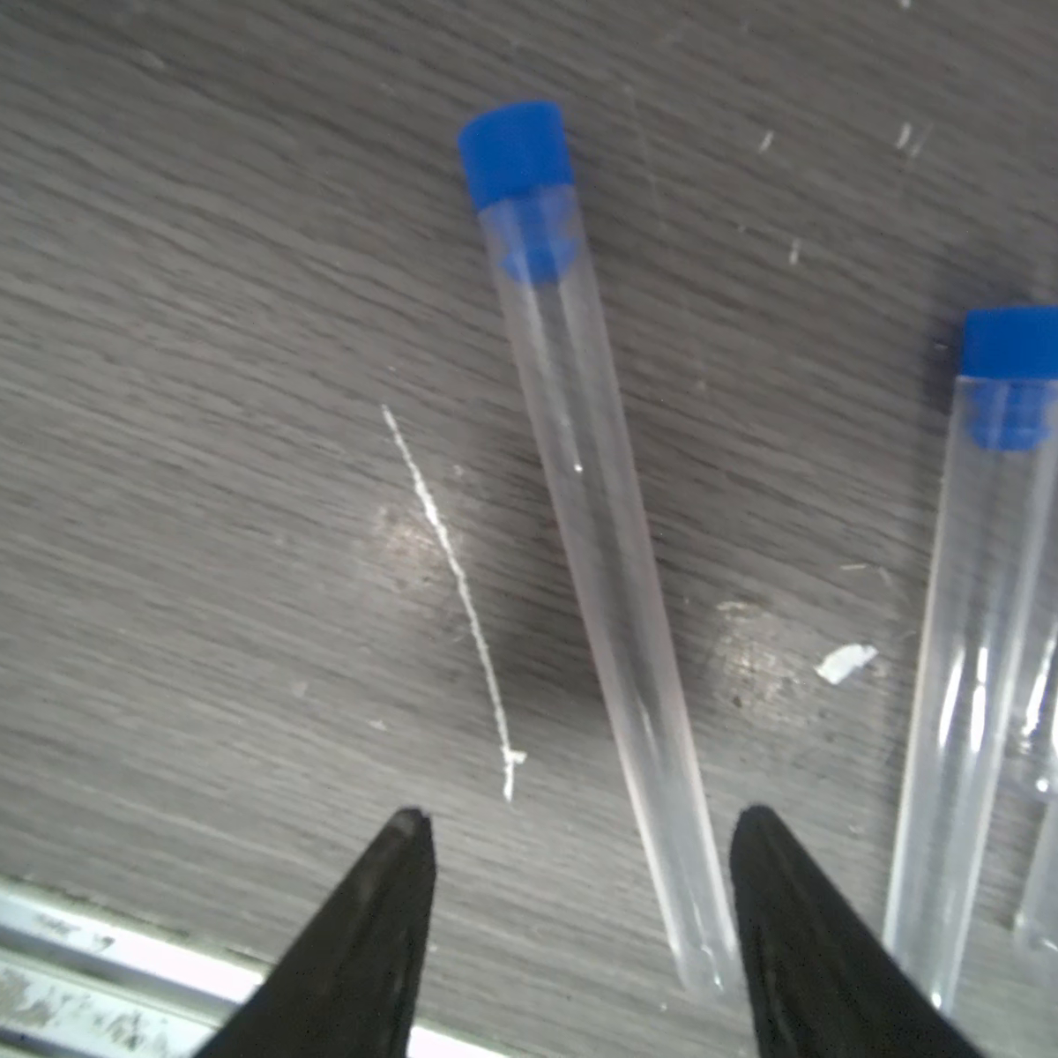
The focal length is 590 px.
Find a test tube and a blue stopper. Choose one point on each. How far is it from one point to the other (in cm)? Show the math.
Test tube: pixel (512, 141), depth ≈ 8.2 cm
Blue stopper: pixel (1024, 343), depth ≈ 8.8 cm
Difference across the image ≈ 8.0 cm
Depth difference = 8.8 - 8.2 = 0.6 cm
Straight-line distance = √(difference across the image² + depth difference²) = √(8.0² + 0.6²) = 8.0 cm
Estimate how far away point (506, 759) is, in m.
0.12
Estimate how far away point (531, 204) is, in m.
0.09
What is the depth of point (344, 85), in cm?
9.2
